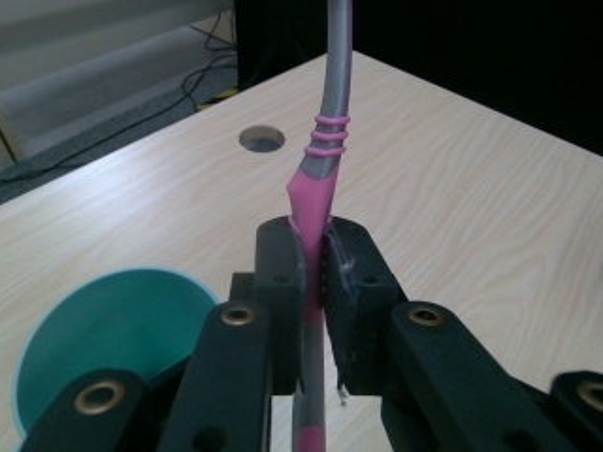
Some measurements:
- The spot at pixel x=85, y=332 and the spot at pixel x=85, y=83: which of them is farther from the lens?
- the spot at pixel x=85, y=83
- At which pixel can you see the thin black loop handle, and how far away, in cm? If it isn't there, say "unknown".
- unknown
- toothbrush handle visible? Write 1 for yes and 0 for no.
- 1
